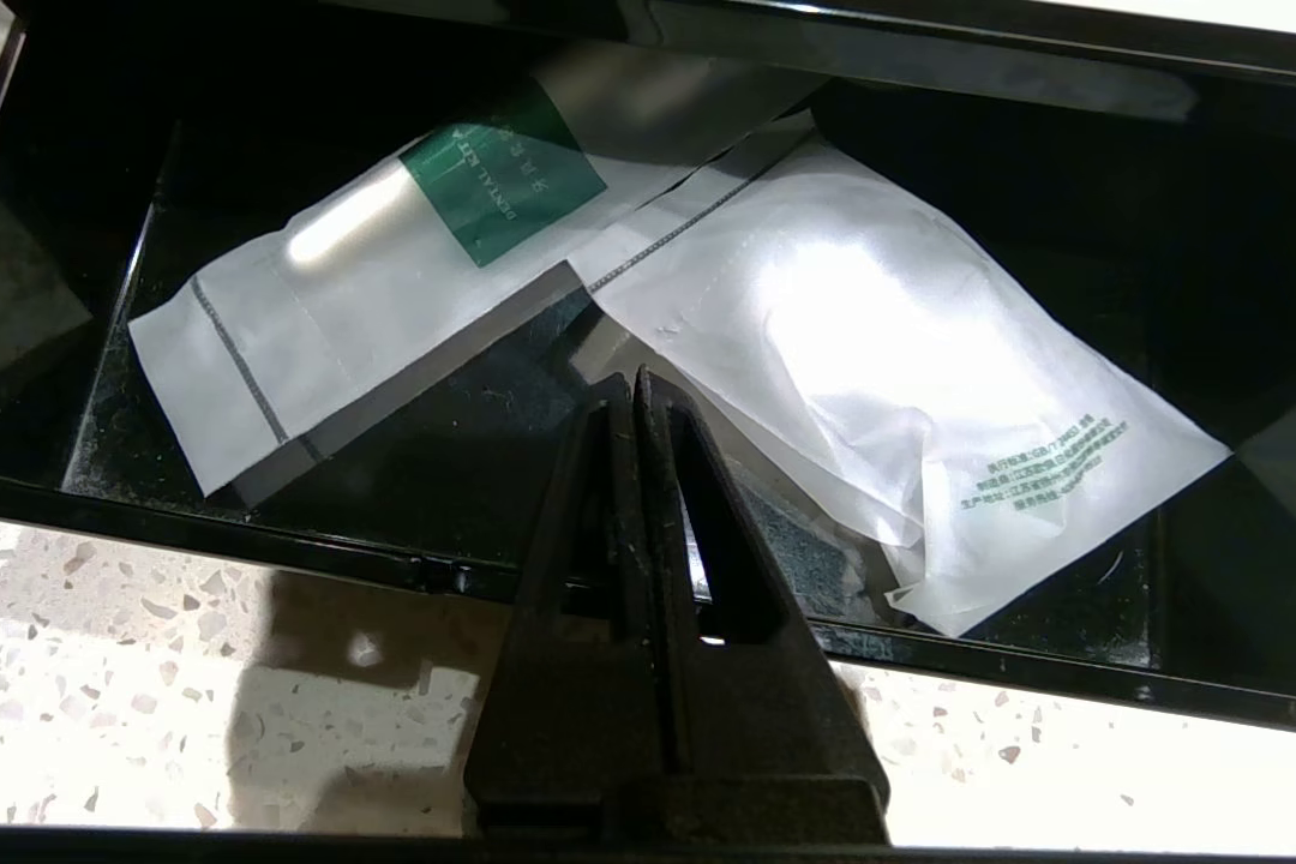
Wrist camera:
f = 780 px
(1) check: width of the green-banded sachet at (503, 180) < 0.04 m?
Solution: yes
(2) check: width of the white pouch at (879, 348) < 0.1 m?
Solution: yes
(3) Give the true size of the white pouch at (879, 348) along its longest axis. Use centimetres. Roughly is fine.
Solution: Looks like 8 cm.
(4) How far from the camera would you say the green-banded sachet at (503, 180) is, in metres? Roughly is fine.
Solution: 0.14 m or so.
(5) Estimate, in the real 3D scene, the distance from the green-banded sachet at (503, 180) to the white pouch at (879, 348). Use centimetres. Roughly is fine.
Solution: 7 cm or so.
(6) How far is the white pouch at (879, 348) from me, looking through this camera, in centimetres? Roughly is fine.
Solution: It's about 12 cm away.
